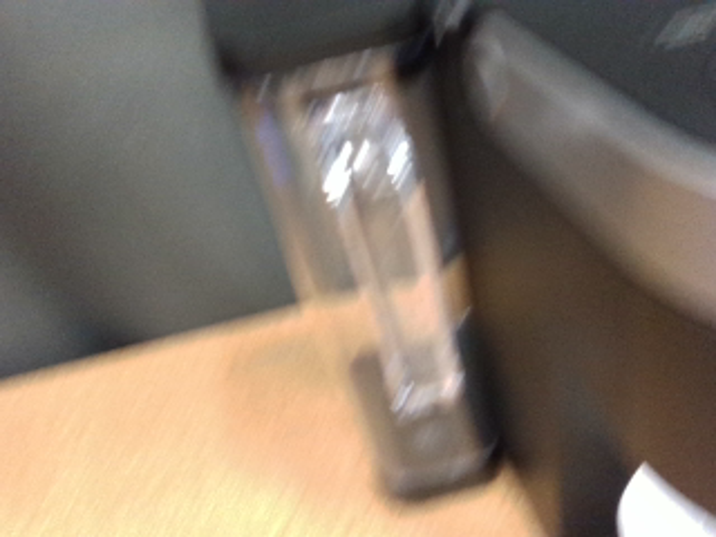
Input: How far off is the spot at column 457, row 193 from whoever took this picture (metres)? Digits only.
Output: 0.274
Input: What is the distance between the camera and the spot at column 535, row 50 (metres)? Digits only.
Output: 0.178
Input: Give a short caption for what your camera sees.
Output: Blurry see-through part above a tan surface
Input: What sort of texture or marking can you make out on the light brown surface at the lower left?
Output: Faint, wood-like streaks
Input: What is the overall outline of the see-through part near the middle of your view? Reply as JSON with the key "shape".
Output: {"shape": "long rectangle"}
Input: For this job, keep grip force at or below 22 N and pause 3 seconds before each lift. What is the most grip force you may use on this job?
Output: 22 N
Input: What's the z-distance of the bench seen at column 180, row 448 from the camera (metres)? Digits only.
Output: 0.480
